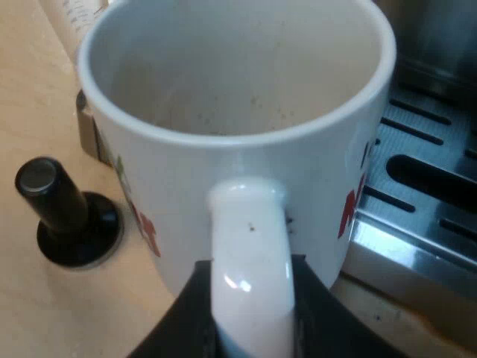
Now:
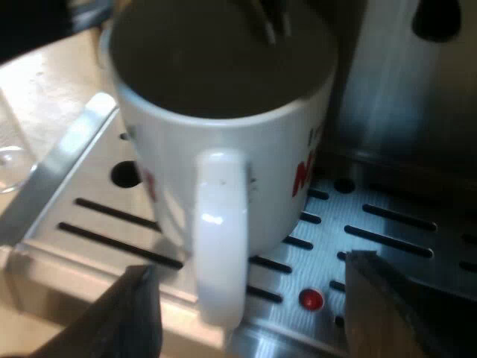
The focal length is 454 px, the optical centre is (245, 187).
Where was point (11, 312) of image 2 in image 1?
[93, 164]
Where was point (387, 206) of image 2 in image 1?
[411, 104]
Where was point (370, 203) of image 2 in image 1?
[397, 101]
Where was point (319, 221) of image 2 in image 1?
hidden
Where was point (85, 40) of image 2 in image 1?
out of view
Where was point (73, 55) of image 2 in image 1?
out of view
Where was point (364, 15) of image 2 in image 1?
out of view
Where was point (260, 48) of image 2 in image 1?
out of view
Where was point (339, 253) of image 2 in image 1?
hidden
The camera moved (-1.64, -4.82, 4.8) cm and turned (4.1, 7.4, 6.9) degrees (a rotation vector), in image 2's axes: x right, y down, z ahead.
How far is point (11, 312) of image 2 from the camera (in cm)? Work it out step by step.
In image 1: (93, 164)
Lens distortion: small
Without the rotation = (93, 164) rotated by (-4.1, -7.4, -6.9) degrees = (25, 219)
Disparity in y = 219 - 312 = -93 px
Pixels from centre = 219 - 187 = 32 px
Depth = (focal length * move down - pixels from centre * move ahead) / disparity = (454 * (-4.82) - 32 * 4.8) / (-93) = (-2188.28 - 153.6) / (-93) = -2341.88 / (-93) = 25.2 cm
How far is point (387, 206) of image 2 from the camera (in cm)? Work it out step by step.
In image 1: (411, 104)
Lens distortion: small
Without the rotation = (411, 104) rotated by (-4.1, -7.4, -6.9) degrees = (337, 125)
Disparity in y = 125 - 206 = -81 px
Pixels from centre = 125 - 187 = -62 px
Depth = (focal length * move down - pixels from centre * move ahead) / disparity = (454 * (-4.82) - (-62) * 4.8) / (-81) = (-2188.28 - (-297.6)) / (-81) = -1890.68 / (-81) = 23.3 cm
